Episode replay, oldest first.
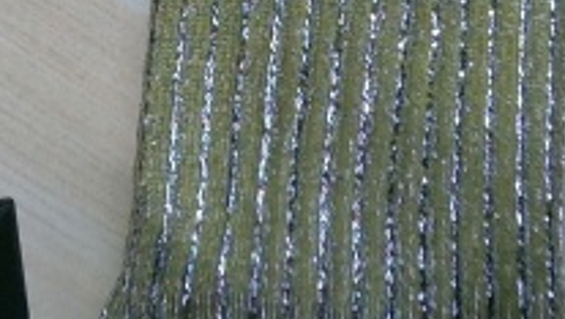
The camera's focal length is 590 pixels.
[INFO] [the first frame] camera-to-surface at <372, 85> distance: 0.132 m
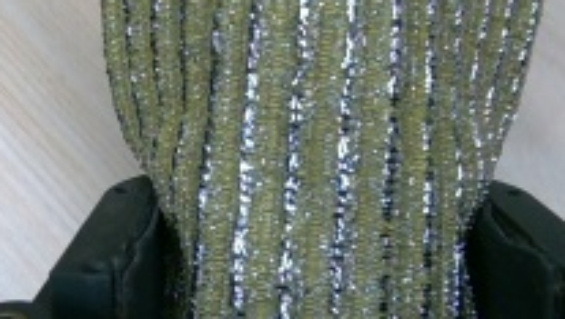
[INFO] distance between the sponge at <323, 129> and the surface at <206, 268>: 0.024 m
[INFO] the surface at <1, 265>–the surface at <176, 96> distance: 0.102 m
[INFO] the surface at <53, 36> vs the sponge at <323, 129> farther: the surface at <53, 36>
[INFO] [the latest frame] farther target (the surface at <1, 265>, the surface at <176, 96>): the surface at <1, 265>
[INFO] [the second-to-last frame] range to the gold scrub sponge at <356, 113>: 0.130 m
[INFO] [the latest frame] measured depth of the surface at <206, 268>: 0.078 m
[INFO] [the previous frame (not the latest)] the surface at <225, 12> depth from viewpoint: 0.133 m
